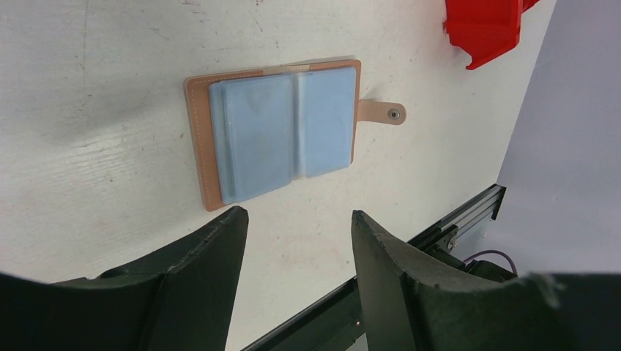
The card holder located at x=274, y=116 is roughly 98 millimeters across.
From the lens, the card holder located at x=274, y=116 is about 248 millimeters away.
